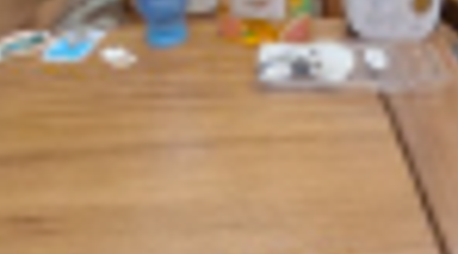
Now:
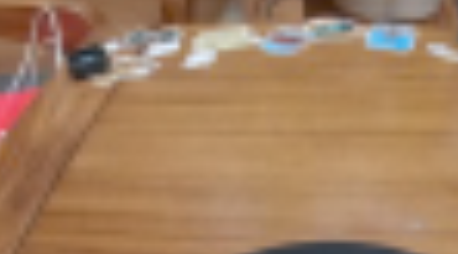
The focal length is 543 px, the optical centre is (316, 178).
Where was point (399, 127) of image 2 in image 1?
[9, 151]
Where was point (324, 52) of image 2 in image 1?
[5, 70]
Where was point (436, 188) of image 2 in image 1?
[1, 223]
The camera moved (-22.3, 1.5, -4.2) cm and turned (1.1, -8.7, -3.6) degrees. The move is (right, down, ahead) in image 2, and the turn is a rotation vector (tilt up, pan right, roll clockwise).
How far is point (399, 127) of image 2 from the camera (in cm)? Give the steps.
Match in image 1: (9, 151)
Lens distortion: too large to triangulate
Estimated depth ≈ 40.8 cm
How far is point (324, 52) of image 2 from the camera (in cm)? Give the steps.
Match in image 1: (5, 70)
Lens distortion: too large to triangulate
Estimated depth ≈ 50.9 cm
